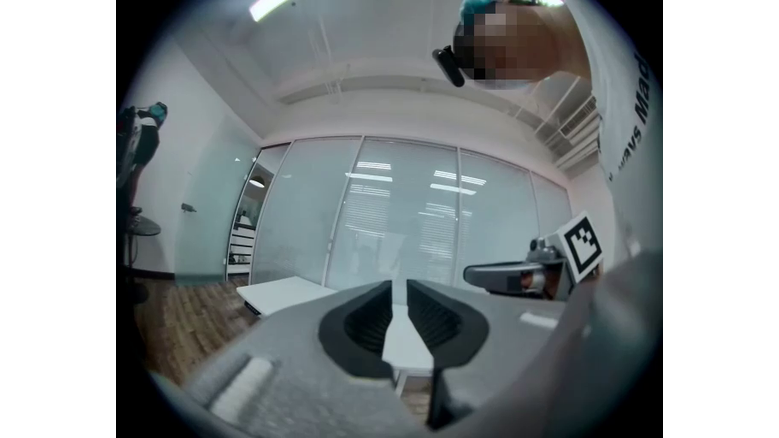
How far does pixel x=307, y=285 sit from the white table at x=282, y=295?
Approximately 296 mm.

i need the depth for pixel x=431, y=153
Approximately 1309 mm.

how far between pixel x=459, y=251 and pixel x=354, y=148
Approximately 1534 mm.

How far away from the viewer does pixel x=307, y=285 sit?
Approximately 893 mm.

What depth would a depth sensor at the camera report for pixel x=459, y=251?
Approximately 1058 mm.

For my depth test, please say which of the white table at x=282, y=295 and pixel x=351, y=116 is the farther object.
Pixel x=351, y=116.

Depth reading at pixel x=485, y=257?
Approximately 1032 mm.

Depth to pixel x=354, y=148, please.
Approximately 1349 mm.

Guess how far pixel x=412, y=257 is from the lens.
Approximately 1058 mm.

